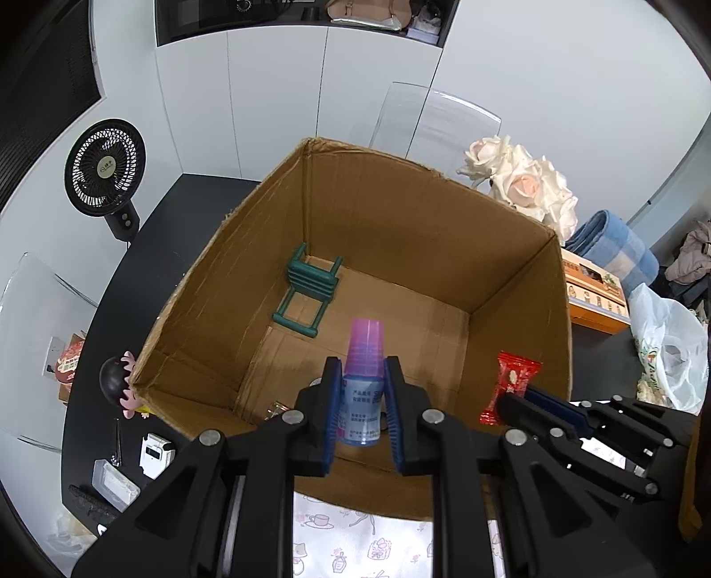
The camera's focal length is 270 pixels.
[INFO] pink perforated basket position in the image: Not in this picture.
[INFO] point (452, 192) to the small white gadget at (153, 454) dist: 49.4 cm.
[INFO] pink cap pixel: (365, 347)
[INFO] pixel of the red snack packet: (509, 387)
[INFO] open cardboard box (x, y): (525, 249)
